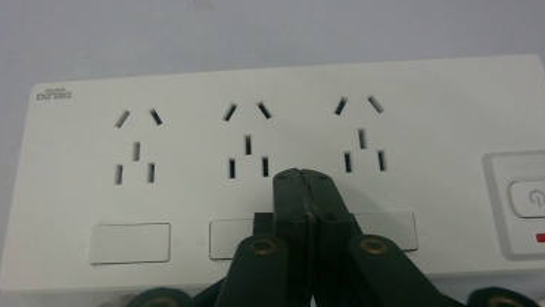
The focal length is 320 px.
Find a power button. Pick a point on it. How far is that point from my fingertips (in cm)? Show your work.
Where the fingertips would meet: pixel (297, 195), depth ≈ 11.2 cm
Power button: pixel (538, 201), depth ≈ 11.2 cm
Ahead = object depth − fingertip depth = 11.2 − 11.2 = 0.0 cm
Right of the fingertips ≈ 8.5 cm
Down from the fingertips ≈ 0.2 cm
Distance = √(ahead² + right² + down²) = √(0.0² + 8.5² + 0.2²) = 8.5 cm
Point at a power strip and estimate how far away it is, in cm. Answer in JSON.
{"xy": [156, 152], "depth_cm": 12.6}
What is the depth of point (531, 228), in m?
0.110
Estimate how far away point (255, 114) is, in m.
0.128
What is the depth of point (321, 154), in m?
0.123
